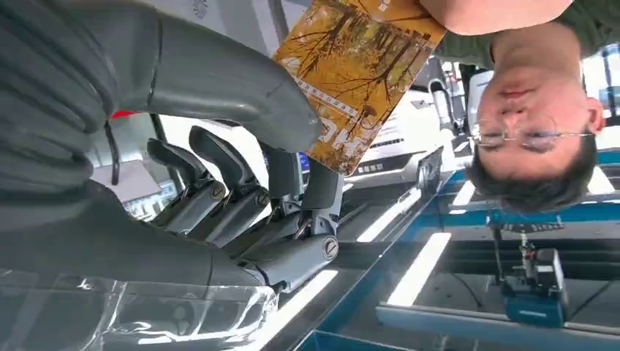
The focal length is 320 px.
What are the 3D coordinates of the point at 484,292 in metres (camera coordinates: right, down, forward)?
(1.570, 1.034, 2.838)

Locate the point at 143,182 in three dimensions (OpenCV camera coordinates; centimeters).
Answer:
(-72.6, 1.9, 136.3)

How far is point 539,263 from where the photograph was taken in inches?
66.04

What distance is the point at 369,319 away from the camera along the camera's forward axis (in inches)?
101.03

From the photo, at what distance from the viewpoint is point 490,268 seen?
3.005 meters

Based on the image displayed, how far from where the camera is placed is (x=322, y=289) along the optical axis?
324.2 centimetres

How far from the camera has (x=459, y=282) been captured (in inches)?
120.23

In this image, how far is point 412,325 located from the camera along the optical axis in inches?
90.56

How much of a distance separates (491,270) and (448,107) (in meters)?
1.989

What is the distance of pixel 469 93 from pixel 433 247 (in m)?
2.049

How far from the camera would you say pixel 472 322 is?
2003 mm

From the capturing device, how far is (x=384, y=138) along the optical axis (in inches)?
269.31

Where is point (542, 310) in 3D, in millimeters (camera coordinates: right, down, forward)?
(1205, 688, 1623)

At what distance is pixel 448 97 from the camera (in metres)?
1.798
